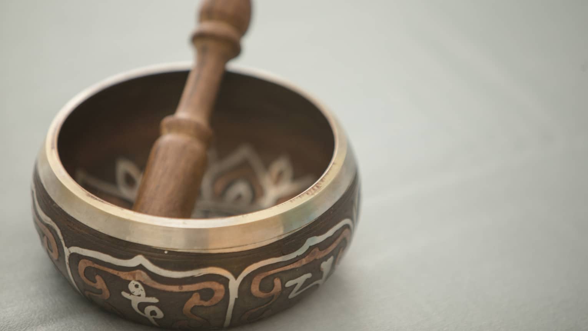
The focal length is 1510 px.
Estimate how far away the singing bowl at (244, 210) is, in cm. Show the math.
Edge pixels: (30, 197), (360, 197)
Real size ~ 11.8 cm
Size in the image = 360 - 30 = 330 px
Depth = focal length * real size / size in the image = 1510 * 11.8 / 330 = 54.0 cm
